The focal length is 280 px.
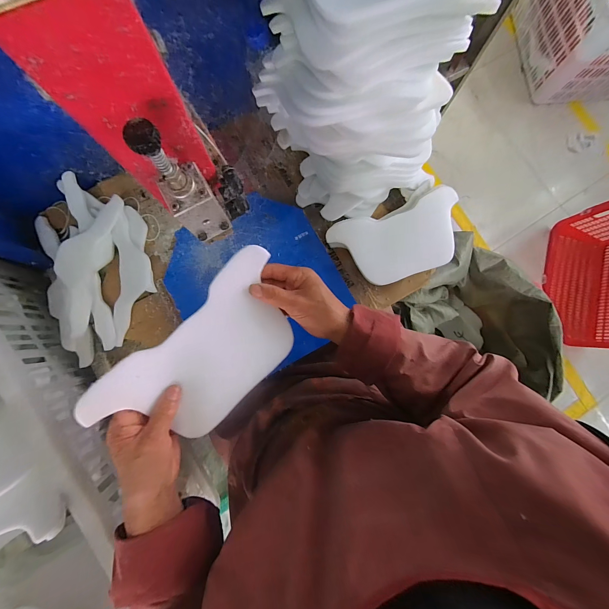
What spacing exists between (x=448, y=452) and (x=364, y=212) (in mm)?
430

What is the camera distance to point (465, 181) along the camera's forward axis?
1396 millimetres

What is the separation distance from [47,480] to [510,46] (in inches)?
84.42

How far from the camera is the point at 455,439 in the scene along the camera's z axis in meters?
0.235

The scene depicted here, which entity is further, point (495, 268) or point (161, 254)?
point (495, 268)

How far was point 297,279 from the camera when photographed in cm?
34.6

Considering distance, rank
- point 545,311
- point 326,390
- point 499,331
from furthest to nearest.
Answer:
1. point 499,331
2. point 545,311
3. point 326,390

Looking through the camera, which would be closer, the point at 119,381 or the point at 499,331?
the point at 119,381

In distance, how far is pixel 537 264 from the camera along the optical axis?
49.03 inches

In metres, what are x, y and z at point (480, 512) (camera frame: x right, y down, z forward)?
(0.122, 0.144, 0.192)

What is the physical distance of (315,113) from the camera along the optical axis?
366 millimetres

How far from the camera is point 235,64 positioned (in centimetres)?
47.8

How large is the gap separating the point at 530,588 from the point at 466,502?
0.156ft

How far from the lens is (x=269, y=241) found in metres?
0.533

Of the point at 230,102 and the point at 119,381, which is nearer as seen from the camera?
the point at 119,381

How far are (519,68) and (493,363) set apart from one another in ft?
5.933

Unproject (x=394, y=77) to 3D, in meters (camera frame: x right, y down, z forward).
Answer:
(0.109, -0.276, 0.334)

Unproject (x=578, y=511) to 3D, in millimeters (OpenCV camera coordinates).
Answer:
(166, 126, 167)

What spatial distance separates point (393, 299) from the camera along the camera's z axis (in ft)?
1.756

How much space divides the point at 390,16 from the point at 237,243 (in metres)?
0.373

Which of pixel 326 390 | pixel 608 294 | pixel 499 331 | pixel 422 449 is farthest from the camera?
pixel 608 294

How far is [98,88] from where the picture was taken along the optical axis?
14.4cm

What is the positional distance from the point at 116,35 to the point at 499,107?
6.065ft
